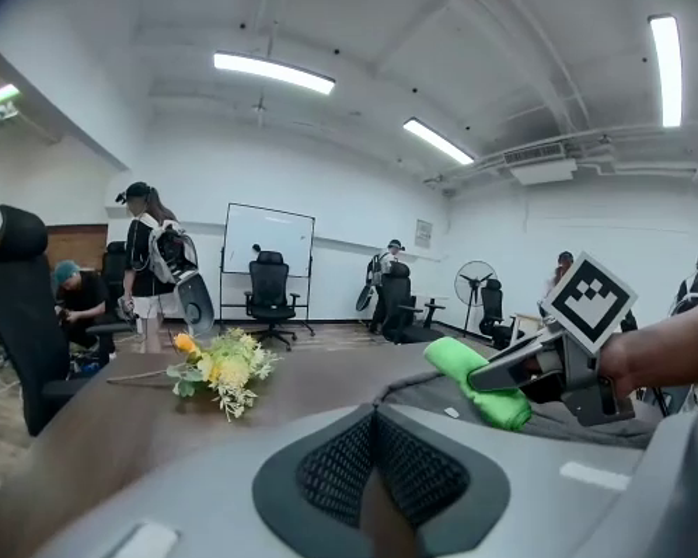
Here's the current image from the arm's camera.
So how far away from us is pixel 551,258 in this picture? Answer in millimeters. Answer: around 2364 mm
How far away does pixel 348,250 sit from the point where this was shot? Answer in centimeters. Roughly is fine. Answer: around 341 cm
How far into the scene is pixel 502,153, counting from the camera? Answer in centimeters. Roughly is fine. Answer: around 232 cm
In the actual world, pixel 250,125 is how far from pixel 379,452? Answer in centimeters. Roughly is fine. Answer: around 373 cm
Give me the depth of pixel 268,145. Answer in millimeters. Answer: around 2766 mm
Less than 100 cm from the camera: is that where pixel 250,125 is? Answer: no
